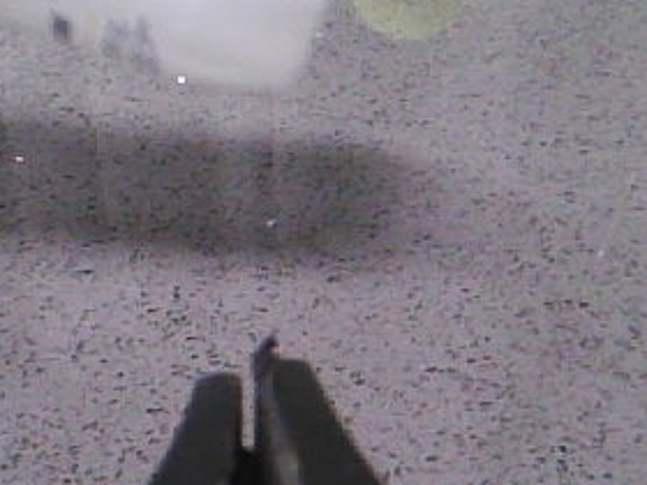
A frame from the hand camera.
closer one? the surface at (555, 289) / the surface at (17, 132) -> the surface at (555, 289)
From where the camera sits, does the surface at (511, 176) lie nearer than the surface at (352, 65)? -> yes
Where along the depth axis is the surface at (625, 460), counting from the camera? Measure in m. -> about 0.329 meters
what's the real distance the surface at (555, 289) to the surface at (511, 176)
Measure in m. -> about 0.065 meters
